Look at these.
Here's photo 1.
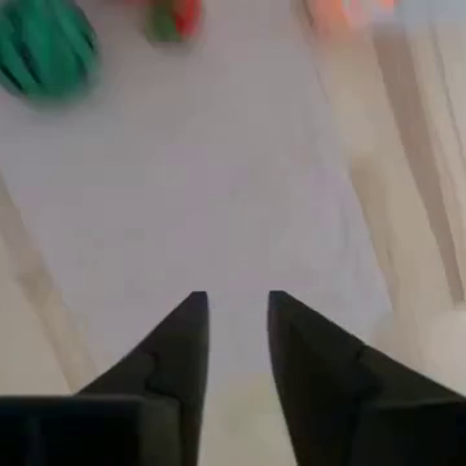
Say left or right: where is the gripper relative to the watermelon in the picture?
right
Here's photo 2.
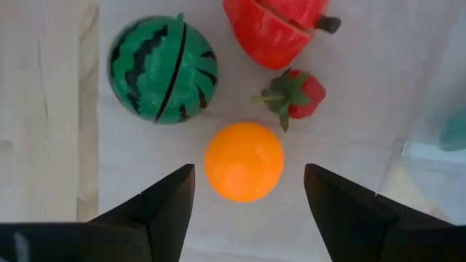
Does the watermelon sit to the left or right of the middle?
left
